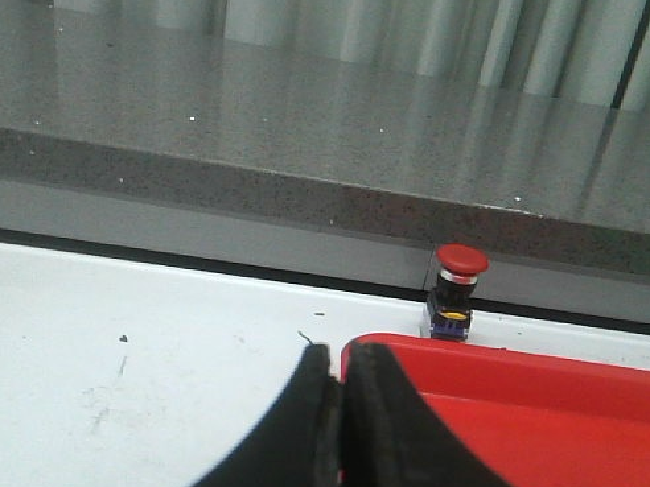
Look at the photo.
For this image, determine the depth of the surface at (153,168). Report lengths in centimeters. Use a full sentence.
The surface at (153,168) lies at roughly 51cm from the camera.

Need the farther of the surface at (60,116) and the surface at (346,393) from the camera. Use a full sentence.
Depth comparison of the surface at (60,116) and the surface at (346,393): the farther is the surface at (60,116).

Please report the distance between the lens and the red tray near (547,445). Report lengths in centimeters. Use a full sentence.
Seen from the camera, the red tray near (547,445) lies at a depth of 40cm.

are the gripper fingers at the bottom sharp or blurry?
blurry, out of focus

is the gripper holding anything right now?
no, nothing visible

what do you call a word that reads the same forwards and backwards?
a palindrome

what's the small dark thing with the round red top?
looks like a small jar or bottle

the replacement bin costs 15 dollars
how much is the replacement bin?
the replacement bin costs 15 dollars.

